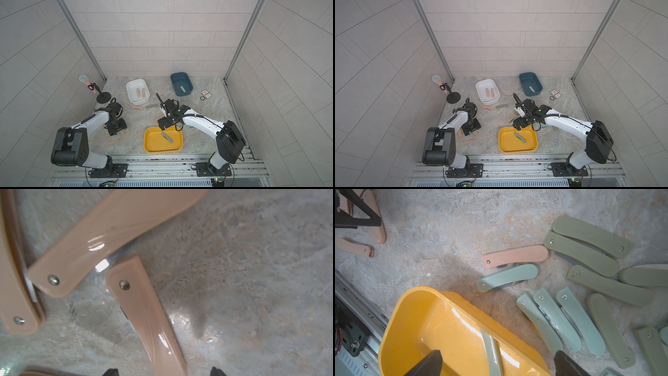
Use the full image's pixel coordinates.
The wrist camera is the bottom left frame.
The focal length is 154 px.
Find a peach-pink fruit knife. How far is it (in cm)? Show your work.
Position in the image: (149, 323)
Edges: (137, 332), (168, 318)
Span in the image = √((168 - 137)² + (332 - 318)²) = 34 px
Physical span ≈ 2.1 cm
Depth = focal length × physical span / span in the image = 154 × 2.1 / 34 = 9.5 cm
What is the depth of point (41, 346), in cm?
10.8
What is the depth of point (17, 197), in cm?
7.0
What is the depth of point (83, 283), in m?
0.088
